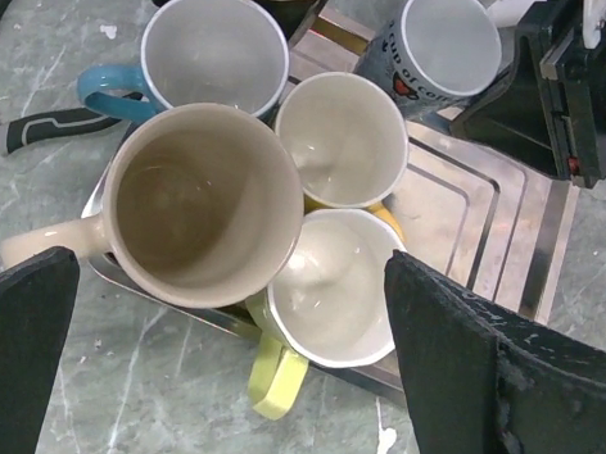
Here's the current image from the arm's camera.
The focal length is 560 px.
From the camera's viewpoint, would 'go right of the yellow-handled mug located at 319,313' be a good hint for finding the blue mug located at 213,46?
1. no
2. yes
1.

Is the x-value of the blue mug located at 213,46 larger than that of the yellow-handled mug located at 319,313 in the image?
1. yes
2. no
2.

